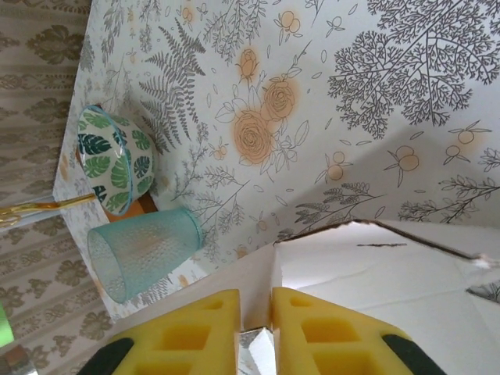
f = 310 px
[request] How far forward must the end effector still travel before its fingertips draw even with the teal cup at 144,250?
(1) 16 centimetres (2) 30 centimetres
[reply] 1
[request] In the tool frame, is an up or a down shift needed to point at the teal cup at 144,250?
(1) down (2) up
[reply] 1
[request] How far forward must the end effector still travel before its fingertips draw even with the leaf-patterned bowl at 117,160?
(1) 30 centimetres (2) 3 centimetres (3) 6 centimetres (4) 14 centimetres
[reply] 1
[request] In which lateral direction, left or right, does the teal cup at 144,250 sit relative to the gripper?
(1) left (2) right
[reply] 1
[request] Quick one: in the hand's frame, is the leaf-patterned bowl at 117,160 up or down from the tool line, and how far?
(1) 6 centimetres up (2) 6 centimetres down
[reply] 2
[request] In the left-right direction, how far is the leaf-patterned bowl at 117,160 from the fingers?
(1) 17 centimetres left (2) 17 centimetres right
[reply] 1
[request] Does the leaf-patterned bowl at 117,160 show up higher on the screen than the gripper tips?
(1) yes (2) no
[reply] 1
